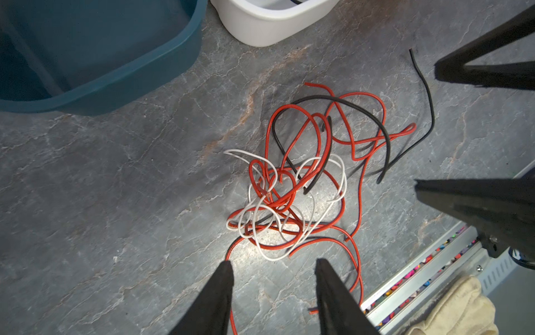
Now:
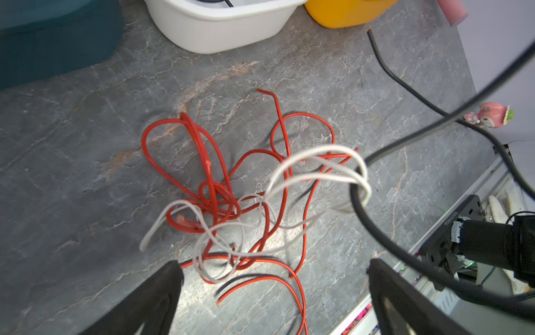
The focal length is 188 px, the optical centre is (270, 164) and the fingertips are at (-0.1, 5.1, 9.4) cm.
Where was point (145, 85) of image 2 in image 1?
[220, 83]
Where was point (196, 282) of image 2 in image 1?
[271, 241]
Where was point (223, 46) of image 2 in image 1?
[282, 37]
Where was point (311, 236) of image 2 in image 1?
[364, 206]
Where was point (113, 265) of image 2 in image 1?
[214, 227]
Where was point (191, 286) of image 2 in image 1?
[268, 244]
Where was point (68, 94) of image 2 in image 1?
[168, 99]
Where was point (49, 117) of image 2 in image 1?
[159, 118]
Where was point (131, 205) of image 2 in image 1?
[220, 183]
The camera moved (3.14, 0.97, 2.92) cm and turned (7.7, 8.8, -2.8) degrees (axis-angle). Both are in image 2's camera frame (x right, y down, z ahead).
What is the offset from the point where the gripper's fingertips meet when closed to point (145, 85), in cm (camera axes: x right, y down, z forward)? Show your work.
In image 1: (220, 83)
Lens distortion: small
Corrected for the turn = (220, 83) rotated by (-7.7, -8.8, 2.8) degrees = (194, 105)
Disparity in x = 194 − 145 = 49 px
Pixels from centre = 194 − 270 = -76 px
Depth = (focal length × move right − pixels from centre × move ahead) ÷ disparity = (188 × 3.14 − (-76) × 2.92) ÷ 49 = (590.32 − (-221.92)) ÷ 49 = 812.24 ÷ 49 = 16.6 cm
Right of the camera ≈ -11.2 cm
Down from the camera ≈ -6.6 cm
From the fingertips = (right, down, depth) − fingertips = (-11.2, -6.6, 16.6) − (-0.1, 5.1, 9.4) = (-11.1, -11.7, 7.2) cm
Between the fingers? no
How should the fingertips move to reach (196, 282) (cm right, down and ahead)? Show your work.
In image 1: (271, 241)
Lens distortion: small
Corrected for the turn = (271, 241) rotated by (-7.7, -8.8, 2.8) degrees = (236, 273)
Disparity in x = 236 − 196 = 40 px
Pixels from centre = 236 − 270 = -34 px
Depth = (focal length × move right − pixels from centre × move ahead) ÷ disparity = (188 × 3.14 − (-34) × 2.92) ÷ 40 = (590.32 − (-99.28)) ÷ 40 = 689.6 ÷ 40 = 17.2 cm
Right of the camera ≈ -6.9 cm
Down from the camera ≈ 10.1 cm
From the fingertips = (right, down, depth) − fingertips = (-6.9, 10.1, 17.2) − (-0.1, 5.1, 9.4) = (-6.8, 5.0, 7.8) cm
Between the fingers? no
